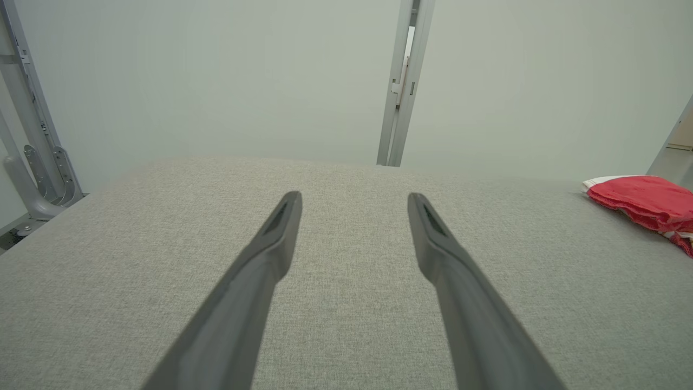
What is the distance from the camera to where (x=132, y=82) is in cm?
71.6

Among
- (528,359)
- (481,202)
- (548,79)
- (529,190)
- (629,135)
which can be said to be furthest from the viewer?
(629,135)

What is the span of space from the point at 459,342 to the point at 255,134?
0.822 meters

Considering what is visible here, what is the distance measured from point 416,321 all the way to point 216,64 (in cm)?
77.5

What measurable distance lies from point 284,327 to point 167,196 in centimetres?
26.5

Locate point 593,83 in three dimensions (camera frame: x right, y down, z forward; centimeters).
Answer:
(73.5, -30.4, 75.4)

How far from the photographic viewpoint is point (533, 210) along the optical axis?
0.406 m

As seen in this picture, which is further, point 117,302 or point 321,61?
point 321,61

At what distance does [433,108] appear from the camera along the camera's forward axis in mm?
775

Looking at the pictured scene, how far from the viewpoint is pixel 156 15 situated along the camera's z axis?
0.647 meters

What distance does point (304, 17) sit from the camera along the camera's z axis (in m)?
0.665

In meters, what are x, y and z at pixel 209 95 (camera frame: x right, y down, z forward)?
(-0.392, -0.256, 0.744)

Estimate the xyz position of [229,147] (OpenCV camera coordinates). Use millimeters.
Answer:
(-366, -117, 818)

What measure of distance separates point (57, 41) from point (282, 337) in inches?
39.17

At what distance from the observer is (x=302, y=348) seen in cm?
20.1

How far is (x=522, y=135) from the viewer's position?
823 millimetres

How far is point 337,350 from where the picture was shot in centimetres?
20.3

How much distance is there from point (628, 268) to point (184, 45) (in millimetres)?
983

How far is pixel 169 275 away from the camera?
0.800ft

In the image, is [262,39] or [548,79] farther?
[548,79]

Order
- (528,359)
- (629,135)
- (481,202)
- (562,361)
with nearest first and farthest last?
(528,359) → (562,361) → (481,202) → (629,135)

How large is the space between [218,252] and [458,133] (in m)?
0.761

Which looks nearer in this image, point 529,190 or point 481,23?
point 529,190
